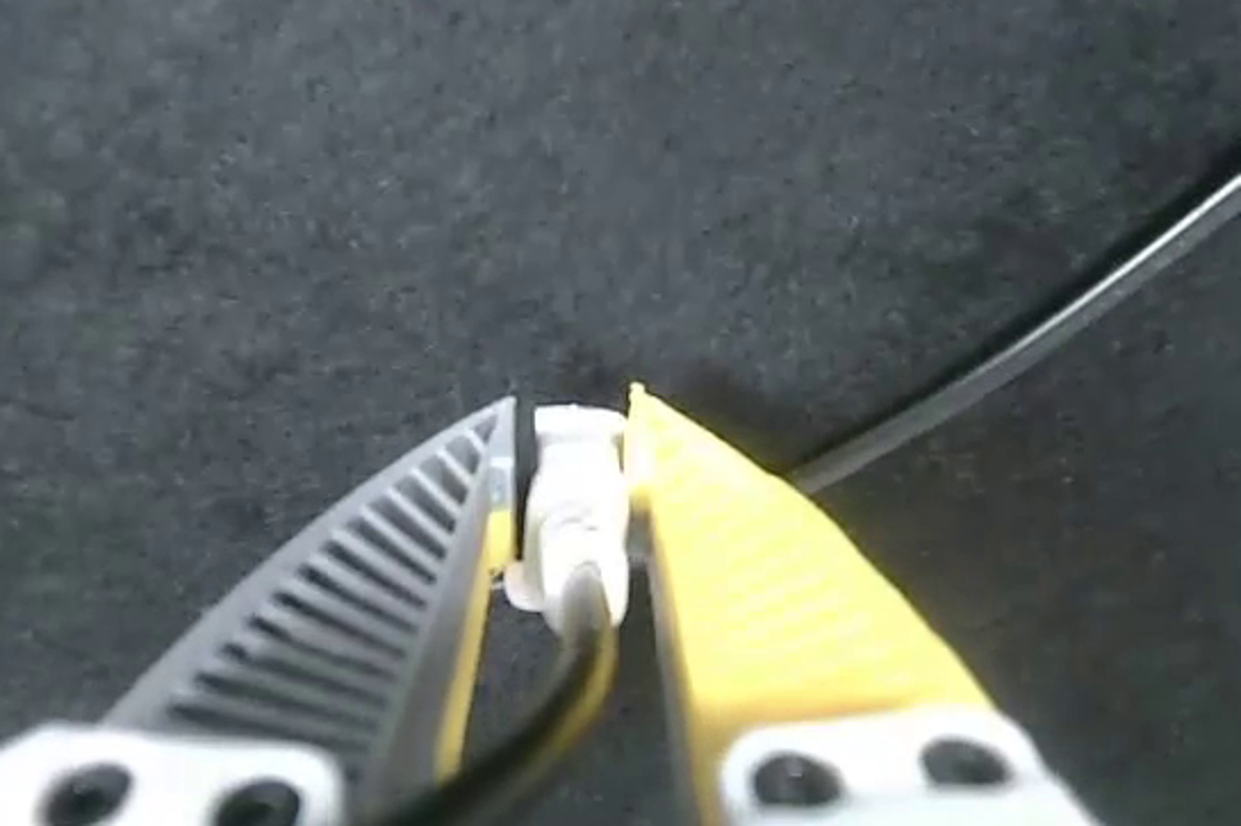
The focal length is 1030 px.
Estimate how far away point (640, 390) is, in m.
0.134
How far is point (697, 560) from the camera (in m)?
0.101
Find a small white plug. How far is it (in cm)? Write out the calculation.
Position in the image: (577, 524)
Endpoints: (523, 520), (626, 523)
Size in the image = √((626 - 523)² + (523 - 520)²) = 103 px
Actual size ≈ 1.1 cm
Distance = focal length × actual size / size in the image = 1030 × 1.1 / 103 = 11.0 cm
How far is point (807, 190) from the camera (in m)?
0.127
